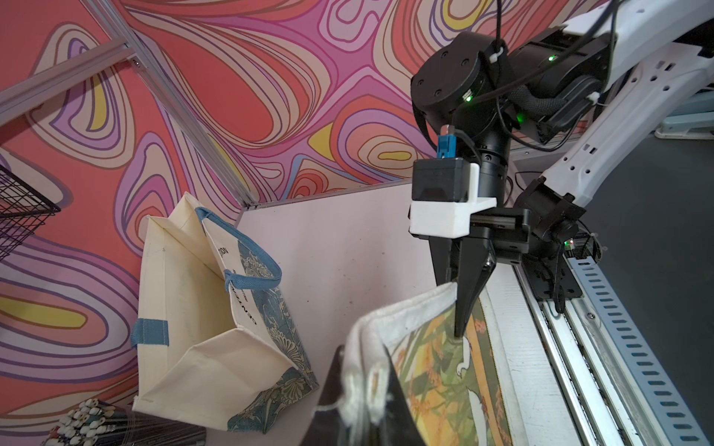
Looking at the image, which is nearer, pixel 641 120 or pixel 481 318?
pixel 481 318

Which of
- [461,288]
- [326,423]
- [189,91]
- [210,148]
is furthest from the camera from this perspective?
[210,148]

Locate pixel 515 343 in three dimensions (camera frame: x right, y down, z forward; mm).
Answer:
(256, 190, 407)

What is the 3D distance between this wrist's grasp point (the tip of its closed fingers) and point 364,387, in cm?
2.5

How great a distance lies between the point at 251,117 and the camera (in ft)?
2.16

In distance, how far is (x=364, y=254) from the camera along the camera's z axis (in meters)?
0.59

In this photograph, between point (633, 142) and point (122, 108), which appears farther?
point (122, 108)

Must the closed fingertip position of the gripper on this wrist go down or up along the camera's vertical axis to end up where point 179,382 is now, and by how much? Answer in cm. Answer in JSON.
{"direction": "down", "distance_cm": 11.3}

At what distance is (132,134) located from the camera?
54.3 cm

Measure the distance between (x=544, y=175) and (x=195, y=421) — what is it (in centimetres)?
57.4

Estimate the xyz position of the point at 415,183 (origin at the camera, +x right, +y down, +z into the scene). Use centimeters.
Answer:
(3.8, -2.2, 16.8)

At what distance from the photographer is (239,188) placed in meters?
0.82

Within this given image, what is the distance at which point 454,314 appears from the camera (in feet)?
0.69

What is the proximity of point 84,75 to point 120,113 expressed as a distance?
0.09m

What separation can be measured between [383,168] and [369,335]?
0.69m

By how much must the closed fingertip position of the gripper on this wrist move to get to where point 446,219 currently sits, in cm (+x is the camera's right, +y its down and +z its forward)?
(5.5, -5.0, 6.2)

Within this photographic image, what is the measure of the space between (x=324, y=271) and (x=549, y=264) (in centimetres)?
45.0

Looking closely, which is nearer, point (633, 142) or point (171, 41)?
point (633, 142)

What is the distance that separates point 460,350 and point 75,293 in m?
0.61

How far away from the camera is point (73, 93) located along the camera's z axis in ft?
1.49

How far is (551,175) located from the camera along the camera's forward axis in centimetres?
38.7

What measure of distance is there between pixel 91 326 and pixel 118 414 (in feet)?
0.67

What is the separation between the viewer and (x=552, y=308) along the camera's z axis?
1.393 feet

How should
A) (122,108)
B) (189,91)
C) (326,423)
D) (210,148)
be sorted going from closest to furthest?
(326,423)
(122,108)
(189,91)
(210,148)

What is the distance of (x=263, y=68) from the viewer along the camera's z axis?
1.876 feet

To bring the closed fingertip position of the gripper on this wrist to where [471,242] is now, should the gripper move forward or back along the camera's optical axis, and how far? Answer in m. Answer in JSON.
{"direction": "forward", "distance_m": 0.123}

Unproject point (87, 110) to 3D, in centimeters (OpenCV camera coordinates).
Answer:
(-51.2, -19.2, 47.1)
